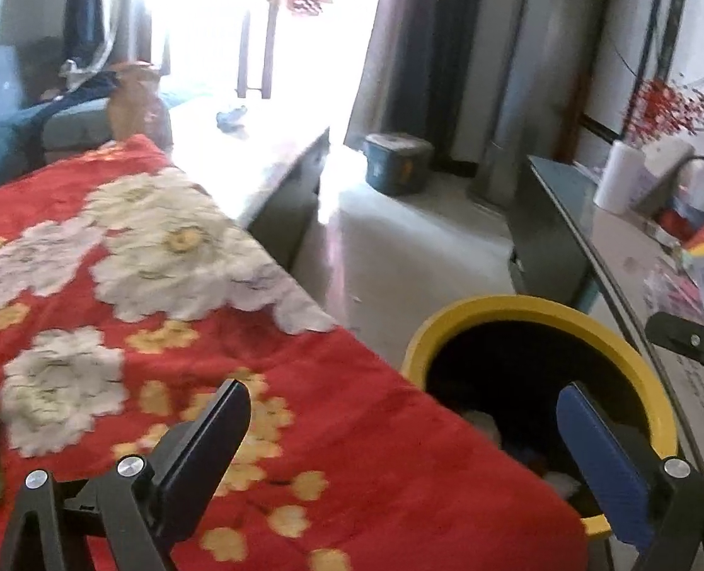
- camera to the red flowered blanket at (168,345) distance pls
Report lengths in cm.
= 23.4
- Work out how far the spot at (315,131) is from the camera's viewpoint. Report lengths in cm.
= 120.6
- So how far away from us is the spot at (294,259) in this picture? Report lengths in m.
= 1.351
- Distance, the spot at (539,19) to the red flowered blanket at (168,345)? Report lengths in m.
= 1.825
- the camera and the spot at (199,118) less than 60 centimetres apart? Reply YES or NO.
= NO
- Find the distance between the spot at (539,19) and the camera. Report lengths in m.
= 1.255
